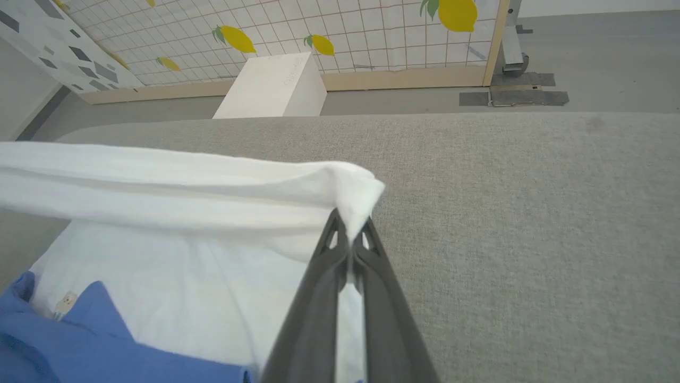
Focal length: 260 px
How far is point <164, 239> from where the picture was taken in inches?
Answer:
approximately 9.1 inches
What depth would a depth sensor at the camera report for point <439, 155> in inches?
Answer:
approximately 8.4 inches
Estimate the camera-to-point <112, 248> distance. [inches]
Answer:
approximately 9.5 inches
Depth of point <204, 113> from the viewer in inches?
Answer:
approximately 39.1 inches
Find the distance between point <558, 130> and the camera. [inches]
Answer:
approximately 8.2 inches
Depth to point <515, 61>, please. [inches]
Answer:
approximately 24.2 inches
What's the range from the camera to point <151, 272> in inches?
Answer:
approximately 8.4 inches
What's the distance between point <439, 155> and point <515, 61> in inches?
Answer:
approximately 23.4 inches
